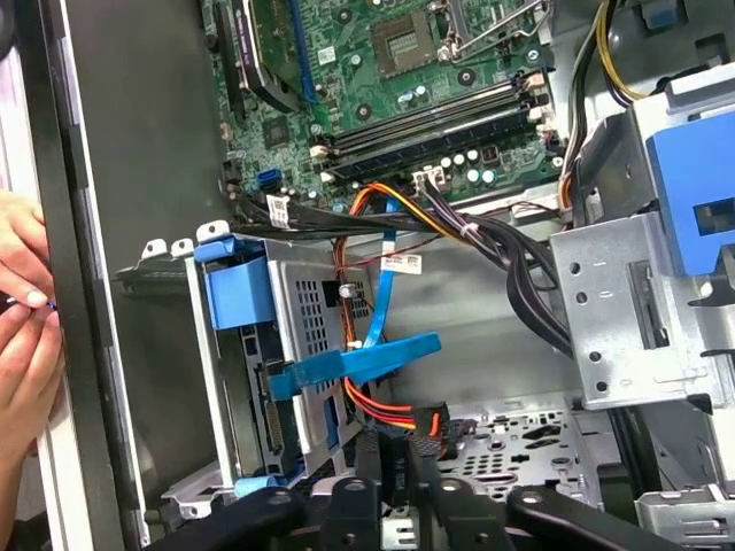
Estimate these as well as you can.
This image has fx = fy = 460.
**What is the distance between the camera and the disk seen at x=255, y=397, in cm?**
Approximately 20.4 centimeters.

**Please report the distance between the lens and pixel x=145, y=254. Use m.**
Approximately 0.217 meters.

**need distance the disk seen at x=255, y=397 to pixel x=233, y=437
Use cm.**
Approximately 2.3 centimeters.

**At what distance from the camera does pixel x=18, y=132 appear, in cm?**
Approximately 47.6 centimeters.

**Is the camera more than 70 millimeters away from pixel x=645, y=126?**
Yes.

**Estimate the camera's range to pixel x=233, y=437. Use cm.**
Approximately 20.8 centimeters.

